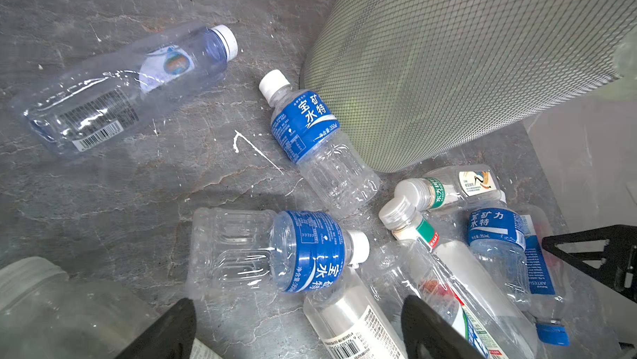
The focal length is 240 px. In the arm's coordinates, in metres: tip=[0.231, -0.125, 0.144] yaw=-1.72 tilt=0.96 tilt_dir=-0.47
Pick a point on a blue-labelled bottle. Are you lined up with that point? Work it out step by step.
Blue-labelled bottle: at (284, 251)
Where the gripper would land if lowered vertically: (234, 303)
Gap right in the picture ≈ 0.022 m
Gap up in the picture ≈ 0.035 m
Picture right, in the arm's axes = (cos(yaw), sin(yaw)) = (cos(-1.72), sin(-1.72)) = (-0.149, -0.989)
Picture up, in the arm's axes = (-sin(yaw), cos(yaw)) = (0.989, -0.149)
Move = gap right · picture right + gap up · picture up = 0.022 · (-0.149, -0.989) + 0.035 · (0.989, -0.149) = (0.031, -0.027) m
New position = tip + move = (0.231, -0.125) + (0.031, -0.027) = (0.262, -0.152) m
Length of the move = √(0.031² + (-0.027)²) = 0.041 m
Lined up (within 0.02 m)? 0.041 ≥ 0.02, so no
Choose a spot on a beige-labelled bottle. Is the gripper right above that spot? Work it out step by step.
Beige-labelled bottle: at (361, 339)
Where the gripper would land if lowered vertically: (234, 303)
Gap right in the picture ≈ 0.092 m
Gap up in the picture ≈ -0.025 m
Picture right, in the arm's axes = (cos(yaw), sin(yaw)) = (cos(-1.72), sin(-1.72)) = (-0.149, -0.989)
Picture up, in the arm's axes = (-sin(yaw), cos(yaw)) = (0.989, -0.149)
Move = gap right · picture right + gap up · picture up = 0.092 · (-0.149, -0.989) + (-0.025) · (0.989, -0.149) = (-0.038, -0.087) m
New position = tip + move = (0.231, -0.125) + (-0.038, -0.087) = (0.193, -0.212) m
Length of the move = √((-0.038)² + (-0.087)²) = 0.095 m
Lined up (within 0.02 m)? 0.095 ≥ 0.02, so no
